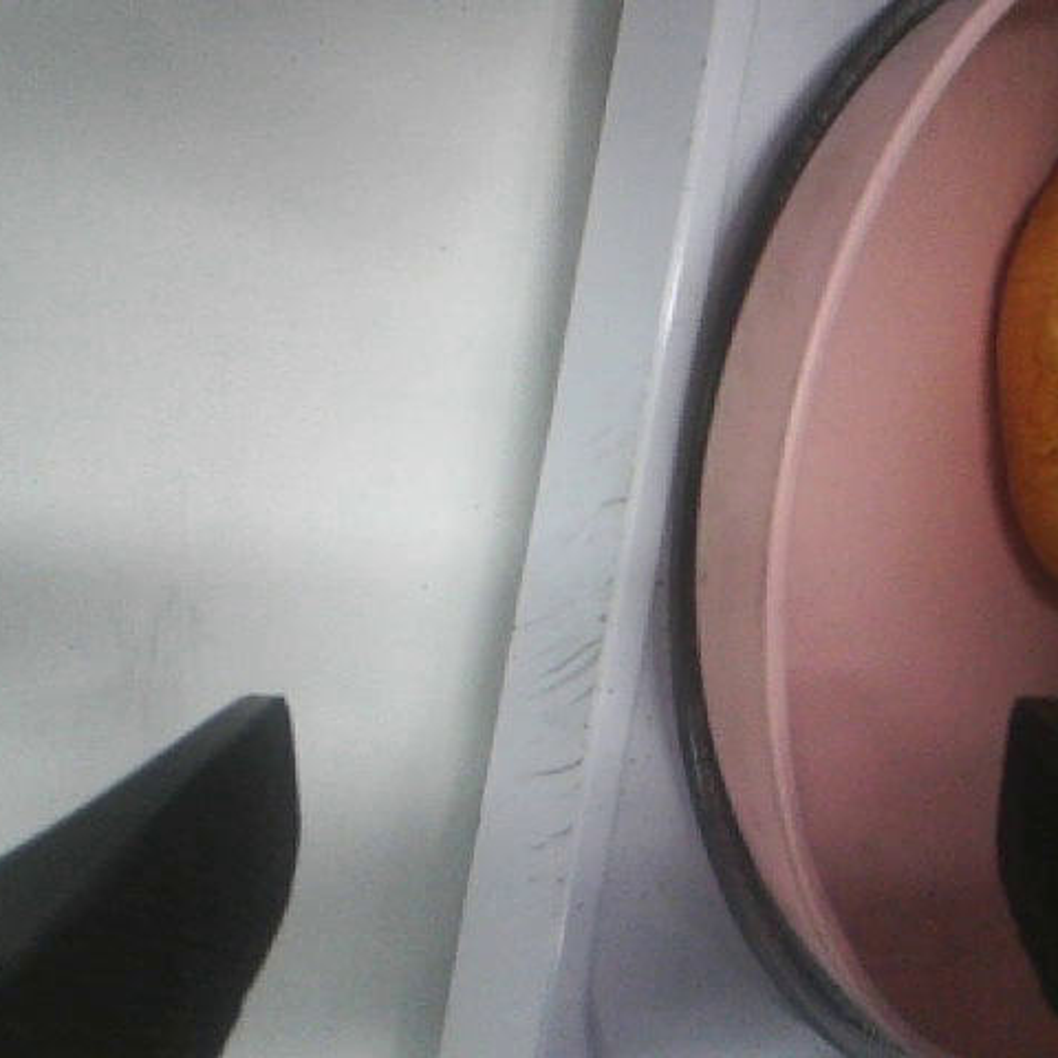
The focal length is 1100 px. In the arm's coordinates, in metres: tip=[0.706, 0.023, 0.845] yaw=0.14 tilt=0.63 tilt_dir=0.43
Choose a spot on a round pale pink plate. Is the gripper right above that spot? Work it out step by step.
Round pale pink plate: pixel (873, 662)
Going straight down, the gripper lands at: (345, 580)
Offset right in the picture: about 0.078 m
Offset up in the picture: about -0.015 m
Picture right, in the arm's axes = (cos(yaw), sin(yaw)) = (cos(0.14), sin(0.14)) = (0.990, 0.140)
Picture up, in the arm's axes = (-sin(yaw), cos(yaw)) = (-0.140, 0.990)
Move = offset right * picture right + offset up * picture up = 0.078 * (0.990, 0.140) + (-0.015) * (-0.140, 0.990) = (0.079, -0.004) m
Target = tip + move = (0.706, 0.023) + (0.079, -0.004) = (0.785, 0.019) m
Distance to move = sqrt(0.079^2 + (-0.004)^2) = 0.079 m
Lined up (within 0.02 m)? 0.079 >= 0.02, so no
